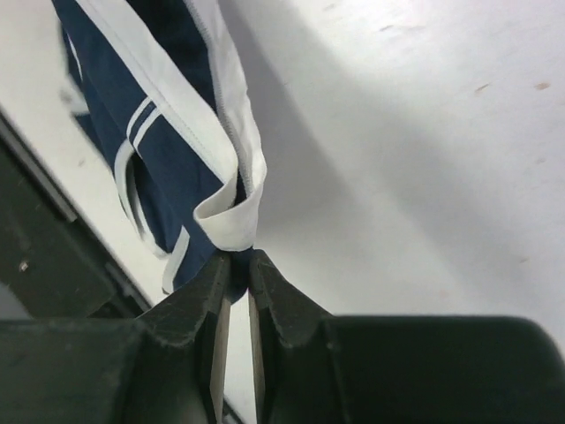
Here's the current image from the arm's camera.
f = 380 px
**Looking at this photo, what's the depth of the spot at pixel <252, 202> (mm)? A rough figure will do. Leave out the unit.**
139

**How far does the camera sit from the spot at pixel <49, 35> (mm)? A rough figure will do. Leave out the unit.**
288

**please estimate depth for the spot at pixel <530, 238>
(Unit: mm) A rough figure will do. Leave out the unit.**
252

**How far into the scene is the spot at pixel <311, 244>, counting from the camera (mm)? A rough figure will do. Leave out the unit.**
292

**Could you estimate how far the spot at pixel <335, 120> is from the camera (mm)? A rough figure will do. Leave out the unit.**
257

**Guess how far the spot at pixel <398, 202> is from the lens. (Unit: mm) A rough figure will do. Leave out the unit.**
265

